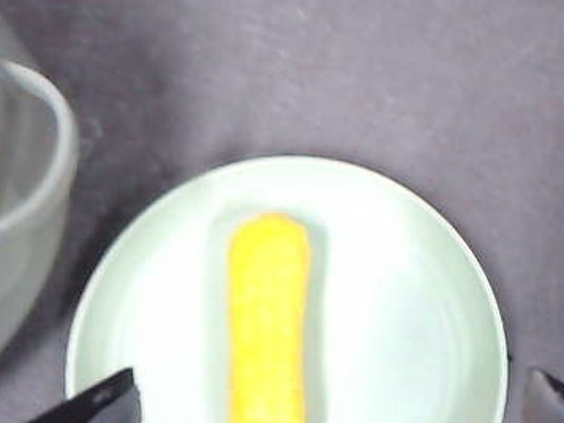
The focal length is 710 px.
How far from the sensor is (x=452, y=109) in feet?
1.302

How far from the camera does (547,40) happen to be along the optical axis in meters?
0.412

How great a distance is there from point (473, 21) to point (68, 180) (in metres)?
0.265

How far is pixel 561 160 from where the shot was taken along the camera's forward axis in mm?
384

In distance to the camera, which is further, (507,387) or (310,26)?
(310,26)

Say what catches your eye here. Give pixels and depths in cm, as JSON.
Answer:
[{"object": "plate", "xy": [425, 348], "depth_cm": 34.4}]

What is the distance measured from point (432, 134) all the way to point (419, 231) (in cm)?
6.7

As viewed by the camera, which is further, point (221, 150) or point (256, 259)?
point (221, 150)

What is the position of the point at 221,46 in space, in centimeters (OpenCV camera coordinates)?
(-3.4, -9.4, 41.5)

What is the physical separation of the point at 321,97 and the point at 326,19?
0.168ft

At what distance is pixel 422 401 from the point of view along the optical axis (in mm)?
336

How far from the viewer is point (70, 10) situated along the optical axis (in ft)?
1.399

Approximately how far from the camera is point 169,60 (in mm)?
413

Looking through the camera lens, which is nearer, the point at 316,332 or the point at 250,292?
the point at 250,292

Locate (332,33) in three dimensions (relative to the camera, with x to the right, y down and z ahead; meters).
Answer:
(0.029, -0.103, 0.417)

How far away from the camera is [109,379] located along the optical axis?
0.438ft

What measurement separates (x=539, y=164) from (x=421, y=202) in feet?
0.271

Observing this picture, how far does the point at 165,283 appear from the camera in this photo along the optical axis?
1.170ft
